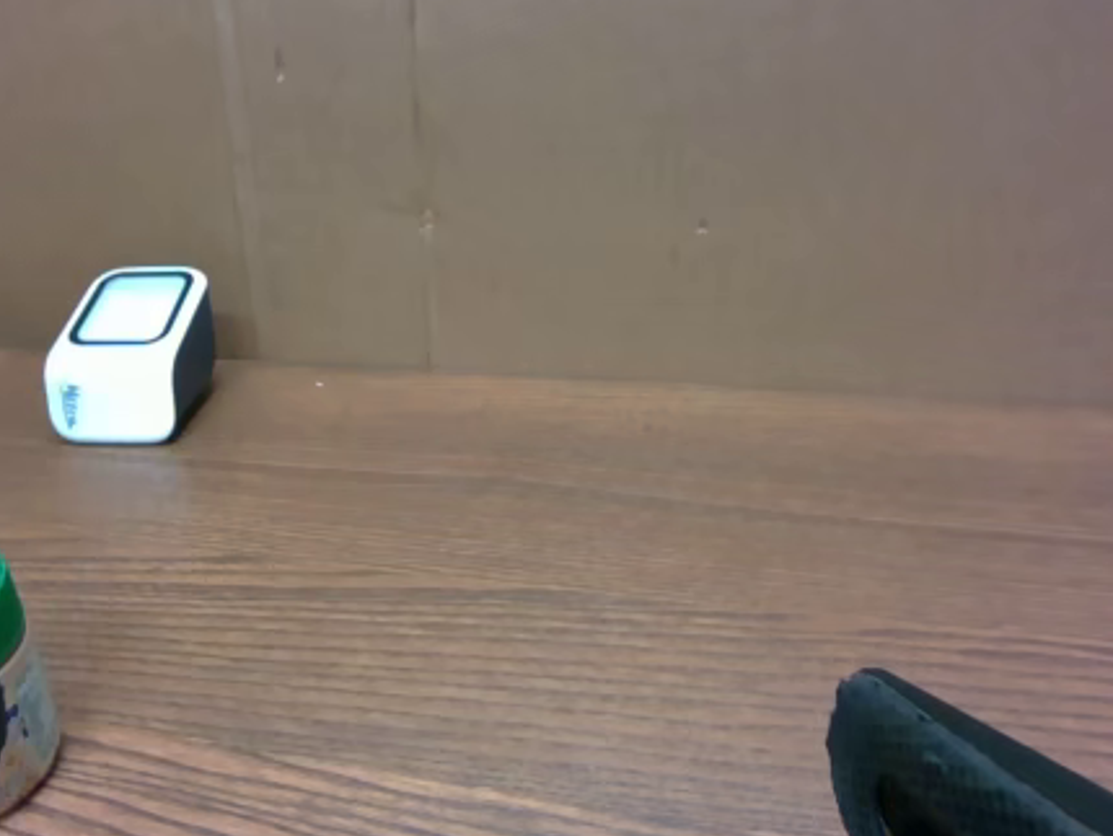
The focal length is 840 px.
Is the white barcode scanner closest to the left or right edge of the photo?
Left
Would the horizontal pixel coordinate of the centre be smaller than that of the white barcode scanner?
No
